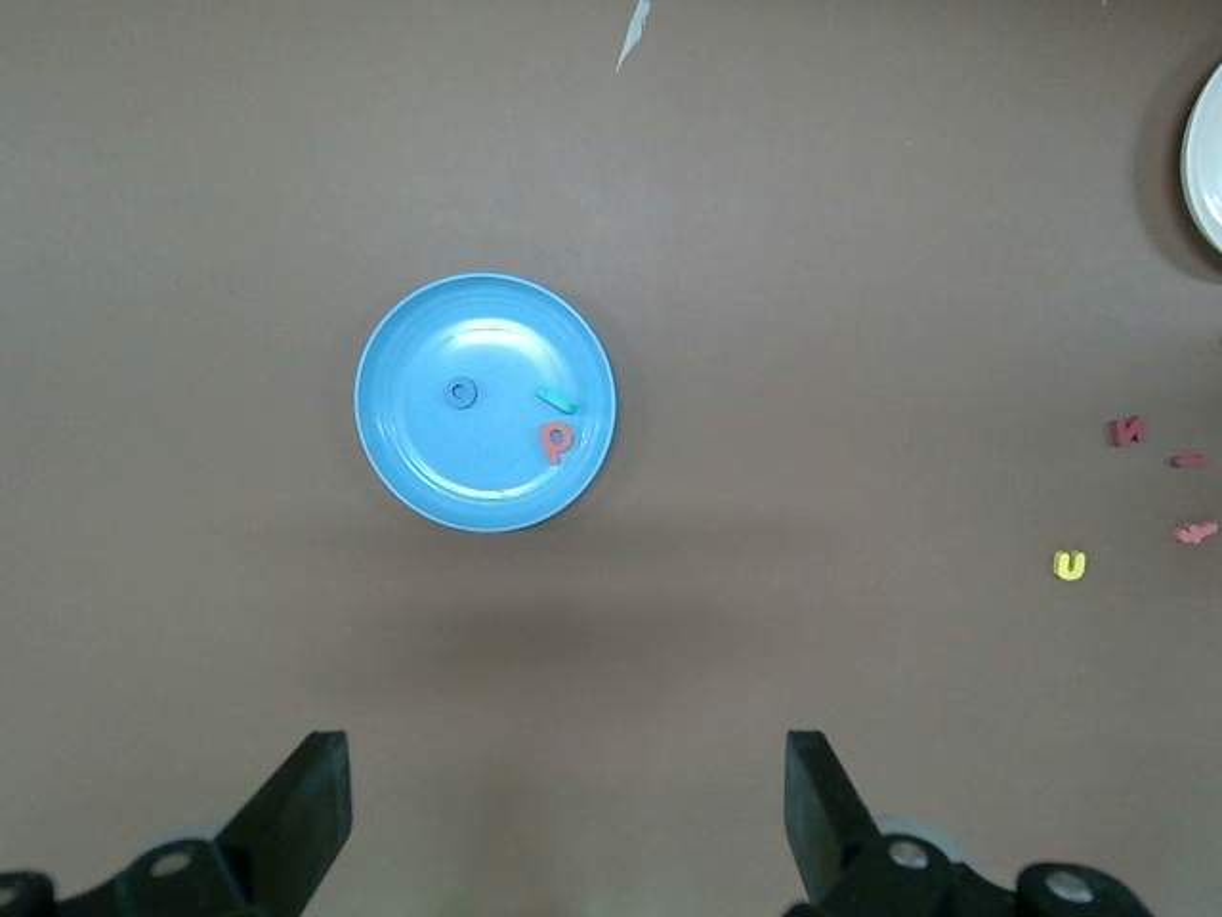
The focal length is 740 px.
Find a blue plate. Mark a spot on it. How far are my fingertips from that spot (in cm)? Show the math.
Where the fingertips would meet: at (570, 746), depth ~ 16.4 cm
Blue plate: at (485, 386), depth ~ 58.2 cm
Ahead = object depth - fingertip depth = 58.2 - 16.4 = 41.8 cm
Right of the fingertips ~ -9.3 cm
Down from the fingertips ~ -12.5 cm
Straight-line distance = sqrt(ahead**2 + right**2 + down**2) = sqrt(41.8**2 + (-9.3)**2 + (-12.5)**2) = 44.6 cm
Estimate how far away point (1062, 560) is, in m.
0.635
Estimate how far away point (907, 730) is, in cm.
65.5
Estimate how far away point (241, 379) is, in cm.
57.6
